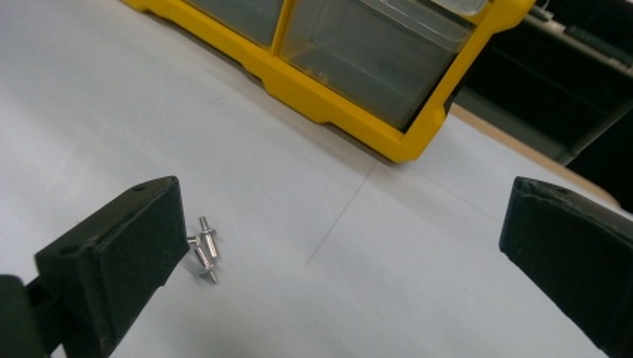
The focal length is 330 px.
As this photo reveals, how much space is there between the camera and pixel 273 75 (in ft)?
0.817

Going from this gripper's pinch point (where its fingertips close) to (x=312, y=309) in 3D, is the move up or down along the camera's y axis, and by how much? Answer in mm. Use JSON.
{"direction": "down", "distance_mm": 53}

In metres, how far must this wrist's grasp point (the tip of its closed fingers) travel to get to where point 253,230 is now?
0.071

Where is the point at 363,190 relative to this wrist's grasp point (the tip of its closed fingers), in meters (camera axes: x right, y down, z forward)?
(0.023, 0.001, 0.108)

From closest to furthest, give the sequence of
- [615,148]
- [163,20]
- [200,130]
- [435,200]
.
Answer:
[200,130] → [435,200] → [163,20] → [615,148]

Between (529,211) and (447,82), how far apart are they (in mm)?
142

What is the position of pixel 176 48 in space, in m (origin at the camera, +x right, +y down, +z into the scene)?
(-0.113, -0.106, 0.263)

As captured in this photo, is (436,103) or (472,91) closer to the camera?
(436,103)

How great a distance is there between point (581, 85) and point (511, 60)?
11.43 inches

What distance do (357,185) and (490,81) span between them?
1.563m

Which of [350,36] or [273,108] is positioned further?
[273,108]

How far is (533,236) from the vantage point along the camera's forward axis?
3.02 inches

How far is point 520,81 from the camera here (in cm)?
144.7

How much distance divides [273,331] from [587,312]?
0.107 metres

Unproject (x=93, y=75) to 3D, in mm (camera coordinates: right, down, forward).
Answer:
(-143, -67, 207)

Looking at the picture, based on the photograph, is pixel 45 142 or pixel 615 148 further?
pixel 615 148

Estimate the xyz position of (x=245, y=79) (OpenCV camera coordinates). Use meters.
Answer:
(-0.058, -0.082, 0.267)

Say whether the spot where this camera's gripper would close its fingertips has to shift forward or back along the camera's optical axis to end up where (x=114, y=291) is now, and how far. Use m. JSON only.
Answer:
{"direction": "back", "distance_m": 0.054}

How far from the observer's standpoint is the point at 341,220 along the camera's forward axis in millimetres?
193

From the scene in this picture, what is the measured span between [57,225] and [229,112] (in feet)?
0.409

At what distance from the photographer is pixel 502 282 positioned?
20.4 cm

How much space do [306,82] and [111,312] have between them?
212mm

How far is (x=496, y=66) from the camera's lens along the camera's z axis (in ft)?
4.850

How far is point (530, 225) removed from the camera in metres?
0.077

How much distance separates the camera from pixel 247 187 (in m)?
0.186

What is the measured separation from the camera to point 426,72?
0.211 m

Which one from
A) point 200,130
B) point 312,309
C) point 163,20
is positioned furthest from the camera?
point 163,20
